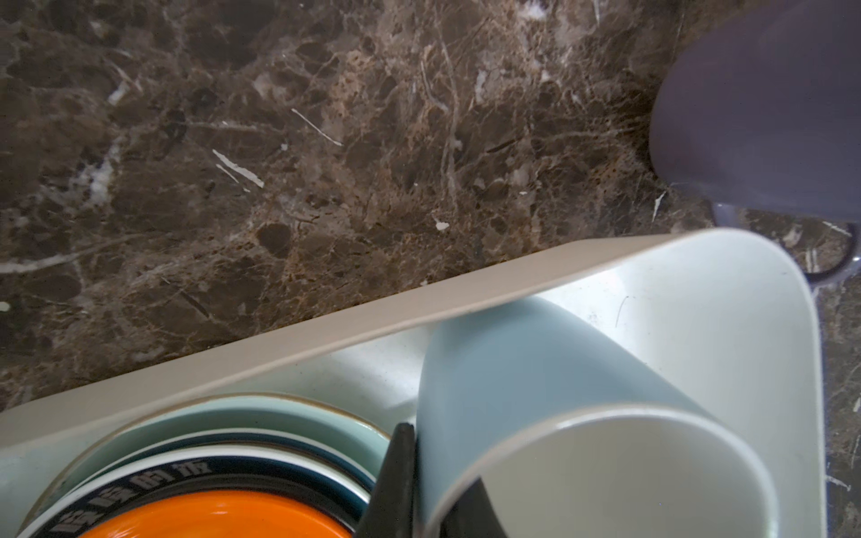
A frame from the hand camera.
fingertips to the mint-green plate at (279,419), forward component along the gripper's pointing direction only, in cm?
3.3 cm
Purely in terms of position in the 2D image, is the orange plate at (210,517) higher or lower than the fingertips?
lower
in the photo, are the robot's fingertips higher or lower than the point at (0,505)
higher
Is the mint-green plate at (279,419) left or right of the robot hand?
left
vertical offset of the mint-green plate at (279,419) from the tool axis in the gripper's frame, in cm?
down: 3.1 cm
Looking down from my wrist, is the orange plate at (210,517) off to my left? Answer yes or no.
yes
